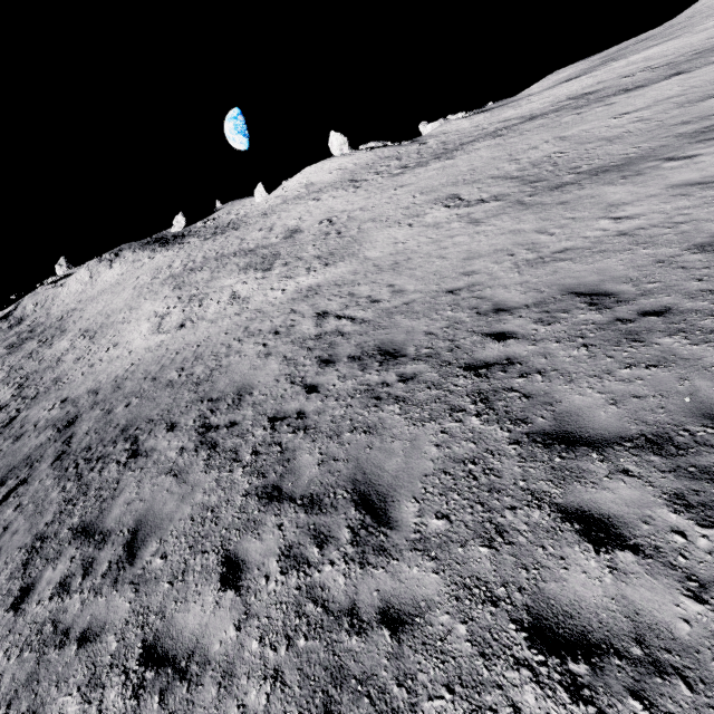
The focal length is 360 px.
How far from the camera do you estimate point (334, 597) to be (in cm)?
370

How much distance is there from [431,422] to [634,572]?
2907 mm

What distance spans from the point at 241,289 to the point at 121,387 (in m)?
8.65

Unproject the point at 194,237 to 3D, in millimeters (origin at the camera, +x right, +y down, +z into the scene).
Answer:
(-22848, -16881, 50250)

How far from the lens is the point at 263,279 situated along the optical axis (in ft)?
67.8

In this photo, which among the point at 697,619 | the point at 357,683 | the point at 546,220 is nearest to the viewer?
the point at 697,619

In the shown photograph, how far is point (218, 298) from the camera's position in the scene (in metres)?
21.5

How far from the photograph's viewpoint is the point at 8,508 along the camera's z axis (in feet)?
28.7

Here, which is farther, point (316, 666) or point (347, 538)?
point (347, 538)

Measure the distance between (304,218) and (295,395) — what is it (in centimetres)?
2616

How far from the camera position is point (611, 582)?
2891mm

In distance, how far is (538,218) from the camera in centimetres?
1178

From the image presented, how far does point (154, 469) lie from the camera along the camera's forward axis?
7.66 m

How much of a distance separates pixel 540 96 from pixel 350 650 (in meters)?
46.5

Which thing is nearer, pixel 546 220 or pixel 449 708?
pixel 449 708

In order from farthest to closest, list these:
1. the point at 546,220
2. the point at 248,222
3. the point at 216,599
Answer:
the point at 248,222 → the point at 546,220 → the point at 216,599

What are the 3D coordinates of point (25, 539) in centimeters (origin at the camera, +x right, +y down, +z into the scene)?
(-670, 368, 720)

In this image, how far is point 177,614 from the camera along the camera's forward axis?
4277 mm

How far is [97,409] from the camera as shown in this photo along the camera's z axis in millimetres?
13305

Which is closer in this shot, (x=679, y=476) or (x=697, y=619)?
(x=697, y=619)

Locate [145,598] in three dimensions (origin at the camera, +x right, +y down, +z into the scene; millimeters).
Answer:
(-2769, 3163, 4676)

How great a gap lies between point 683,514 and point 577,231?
28.9 feet

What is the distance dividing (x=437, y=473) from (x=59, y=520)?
7.89 metres
